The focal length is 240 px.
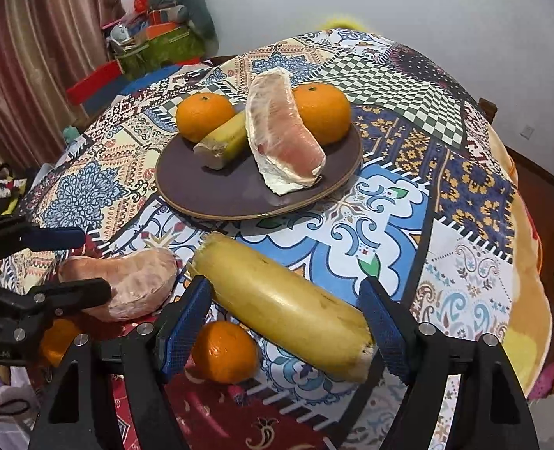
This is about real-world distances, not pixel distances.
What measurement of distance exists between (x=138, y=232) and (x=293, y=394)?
168 millimetres

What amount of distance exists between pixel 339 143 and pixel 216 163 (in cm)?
11.1

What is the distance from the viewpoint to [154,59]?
3.553 ft

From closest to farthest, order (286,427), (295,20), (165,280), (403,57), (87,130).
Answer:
(286,427)
(165,280)
(87,130)
(403,57)
(295,20)

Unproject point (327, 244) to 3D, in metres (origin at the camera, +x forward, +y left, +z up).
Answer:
(0.152, -0.033, -0.012)

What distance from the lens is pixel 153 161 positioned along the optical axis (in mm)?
229

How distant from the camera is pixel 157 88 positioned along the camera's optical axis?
345 mm

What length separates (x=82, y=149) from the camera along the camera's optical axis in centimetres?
31.9

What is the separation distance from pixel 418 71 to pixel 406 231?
0.423 m

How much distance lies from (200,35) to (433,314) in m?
1.828

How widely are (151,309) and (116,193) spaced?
137 millimetres

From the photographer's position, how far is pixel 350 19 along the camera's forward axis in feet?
2.905

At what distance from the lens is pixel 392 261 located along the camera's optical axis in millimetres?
141

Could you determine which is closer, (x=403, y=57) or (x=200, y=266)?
(x=200, y=266)

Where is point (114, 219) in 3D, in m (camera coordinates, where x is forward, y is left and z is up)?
(0.188, 0.152, 0.004)

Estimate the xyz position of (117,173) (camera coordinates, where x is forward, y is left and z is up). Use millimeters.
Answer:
(221, 178, 56)

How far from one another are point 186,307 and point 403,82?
0.459 metres

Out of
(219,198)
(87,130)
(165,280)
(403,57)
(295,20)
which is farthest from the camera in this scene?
(295,20)

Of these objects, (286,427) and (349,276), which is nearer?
(286,427)

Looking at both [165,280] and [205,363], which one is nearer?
[205,363]

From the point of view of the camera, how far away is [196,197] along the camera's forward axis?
18.6cm

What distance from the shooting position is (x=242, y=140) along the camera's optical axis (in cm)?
20.1

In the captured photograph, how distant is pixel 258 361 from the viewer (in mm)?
114
